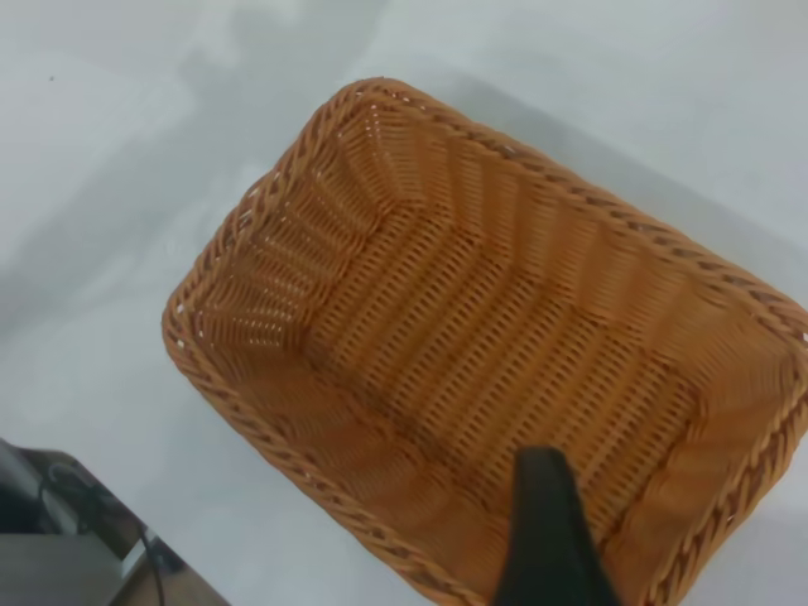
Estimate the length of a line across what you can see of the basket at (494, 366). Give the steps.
Physical size ≈ 28.9 cm
Edges: (248, 191), (729, 534)
Size in pixels = √((729 − 248)² + (534 − 191)²) = 591 px
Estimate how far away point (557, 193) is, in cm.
38.9
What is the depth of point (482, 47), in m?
0.52
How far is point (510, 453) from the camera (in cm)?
42.6
